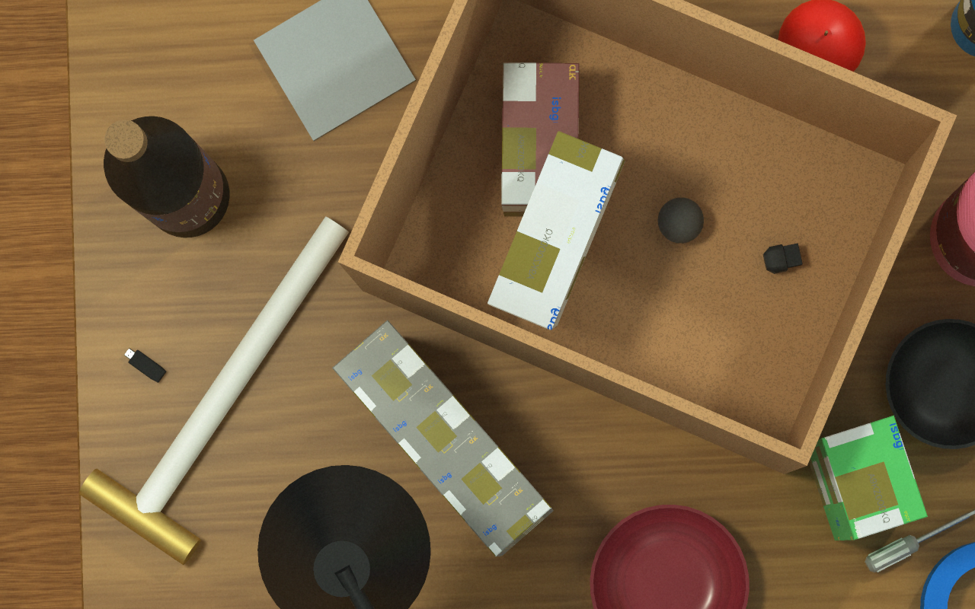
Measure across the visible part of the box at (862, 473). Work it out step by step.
Real span ≈ 8.5 cm
Edges: (848, 429), (881, 530)
Span in the image = √((881 − 848)² + (530 − 429)²) = 106 px
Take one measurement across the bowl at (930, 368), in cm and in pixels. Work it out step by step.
Real span ≈ 10.5 cm
Edges: (930, 322), (930, 444)
Span in the image = 444 − 322 = 122 px
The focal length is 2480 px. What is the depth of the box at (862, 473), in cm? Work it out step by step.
Depth = focal length × real span ÷ span in the image = 2480 × 8.5 ÷ 106 = 198.9 cm
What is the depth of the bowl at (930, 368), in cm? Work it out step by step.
Depth = focal length × real span ÷ span in the image = 2480 × 10.5 ÷ 122 = 213.4 cm
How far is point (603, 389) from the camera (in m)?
2.073
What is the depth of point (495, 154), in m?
2.176
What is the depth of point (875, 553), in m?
2.122
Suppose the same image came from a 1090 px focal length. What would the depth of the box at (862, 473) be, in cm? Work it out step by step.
Depth = focal length × real span ÷ span in the image = 1090 × 8.5 ÷ 106 = 87.4 cm
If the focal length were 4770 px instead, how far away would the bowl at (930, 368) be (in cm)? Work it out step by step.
Depth = focal length × real span ÷ span in the image = 4770 × 10.5 ÷ 122 = 410.5 cm
